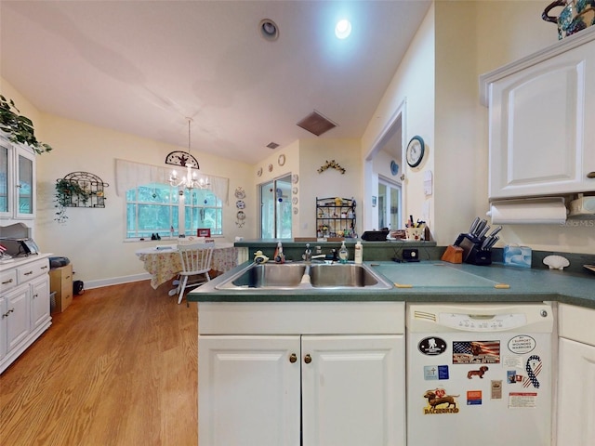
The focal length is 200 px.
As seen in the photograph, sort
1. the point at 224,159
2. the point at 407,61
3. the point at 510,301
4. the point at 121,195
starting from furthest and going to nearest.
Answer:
the point at 224,159, the point at 121,195, the point at 407,61, the point at 510,301

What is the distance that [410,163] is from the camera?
174cm

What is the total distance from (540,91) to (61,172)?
5.52 metres

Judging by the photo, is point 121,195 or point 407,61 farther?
point 121,195

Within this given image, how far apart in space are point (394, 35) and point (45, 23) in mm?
3108

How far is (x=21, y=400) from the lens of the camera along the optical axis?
1.27 meters

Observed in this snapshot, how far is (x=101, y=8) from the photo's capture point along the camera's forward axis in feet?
5.26

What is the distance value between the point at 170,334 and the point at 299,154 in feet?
10.7

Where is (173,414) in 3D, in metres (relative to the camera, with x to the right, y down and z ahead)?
(-0.76, 1.17, 1.20)

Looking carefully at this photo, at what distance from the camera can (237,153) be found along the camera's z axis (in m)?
4.64

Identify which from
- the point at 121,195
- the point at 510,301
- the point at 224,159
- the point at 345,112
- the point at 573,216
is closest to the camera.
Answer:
the point at 510,301

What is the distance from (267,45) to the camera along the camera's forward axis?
1.86 meters

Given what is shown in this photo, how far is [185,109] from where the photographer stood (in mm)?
2824

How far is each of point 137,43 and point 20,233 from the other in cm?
246

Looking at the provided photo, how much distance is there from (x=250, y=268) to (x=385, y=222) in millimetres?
3575

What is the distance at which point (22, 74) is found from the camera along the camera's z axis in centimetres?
230

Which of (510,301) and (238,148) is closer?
(510,301)

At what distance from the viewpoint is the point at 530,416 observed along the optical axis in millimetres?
811

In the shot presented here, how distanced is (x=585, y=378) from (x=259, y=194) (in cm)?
525

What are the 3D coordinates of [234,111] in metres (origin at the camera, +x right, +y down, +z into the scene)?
(-0.91, -1.62, 2.85)

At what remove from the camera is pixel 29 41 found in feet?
6.25

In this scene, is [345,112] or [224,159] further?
[224,159]

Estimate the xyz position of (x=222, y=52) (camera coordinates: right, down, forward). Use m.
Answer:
(-0.73, -1.66, 1.92)
